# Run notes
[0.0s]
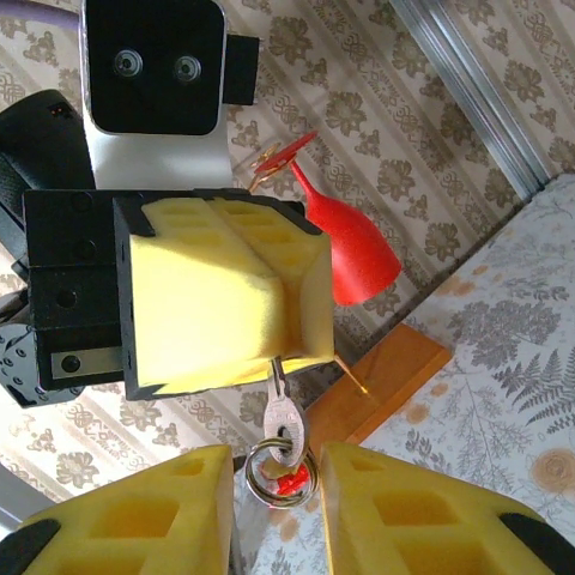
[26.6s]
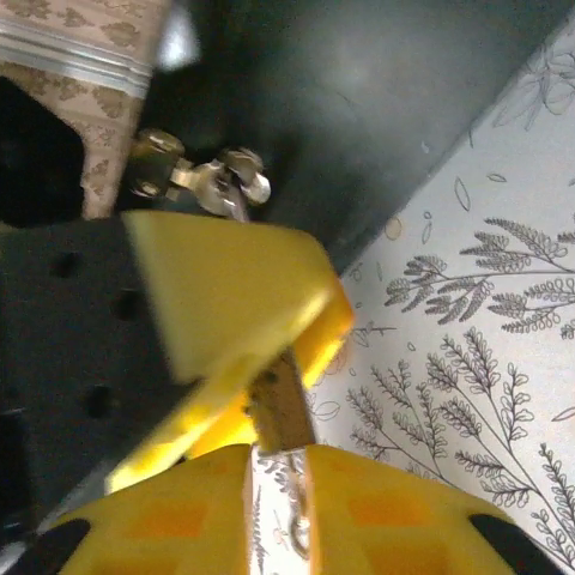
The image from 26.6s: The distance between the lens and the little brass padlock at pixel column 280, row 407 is 96 mm.
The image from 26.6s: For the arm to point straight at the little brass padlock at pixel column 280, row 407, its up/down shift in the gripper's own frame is 9 mm up.
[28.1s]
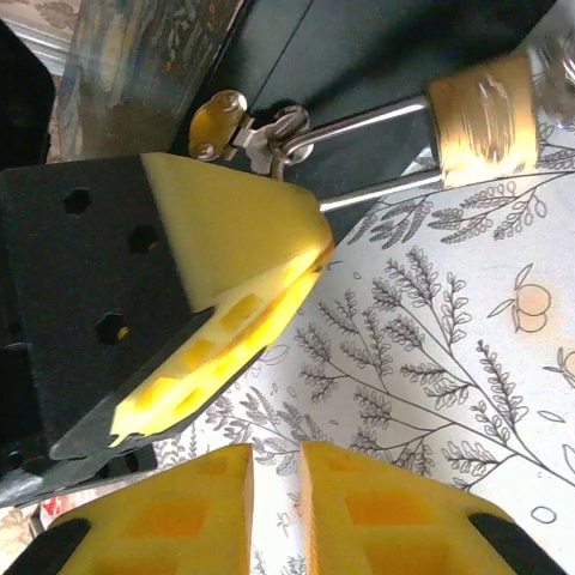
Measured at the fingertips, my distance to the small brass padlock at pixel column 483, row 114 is 95 mm.
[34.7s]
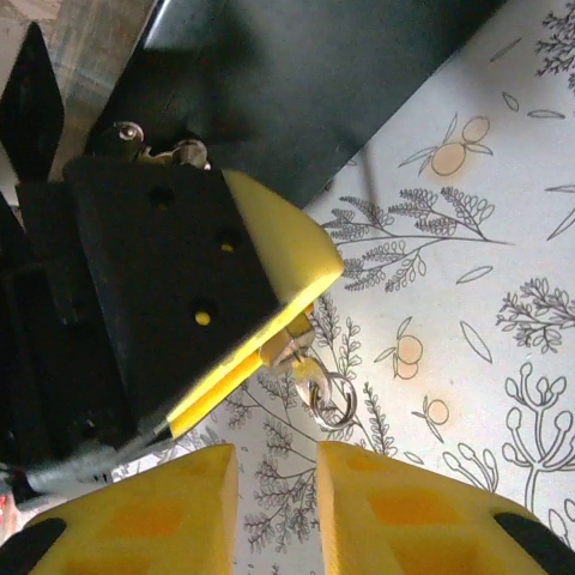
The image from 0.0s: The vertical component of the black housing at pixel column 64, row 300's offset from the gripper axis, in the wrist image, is 4 mm up.
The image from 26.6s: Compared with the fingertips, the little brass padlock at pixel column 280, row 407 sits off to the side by 1 mm right.
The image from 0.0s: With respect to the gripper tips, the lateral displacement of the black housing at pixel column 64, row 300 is 67 mm left.
